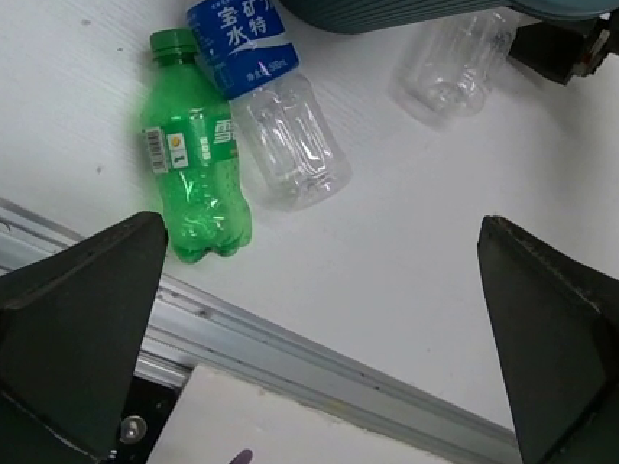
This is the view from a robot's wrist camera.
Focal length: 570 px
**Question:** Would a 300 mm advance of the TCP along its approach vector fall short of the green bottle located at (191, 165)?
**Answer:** no

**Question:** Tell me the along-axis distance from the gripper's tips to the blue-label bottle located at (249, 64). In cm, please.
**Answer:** 21.7 cm

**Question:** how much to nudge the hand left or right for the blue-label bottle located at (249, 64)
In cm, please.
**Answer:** left: 5.8 cm

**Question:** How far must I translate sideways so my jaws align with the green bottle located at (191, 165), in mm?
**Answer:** left: 94 mm

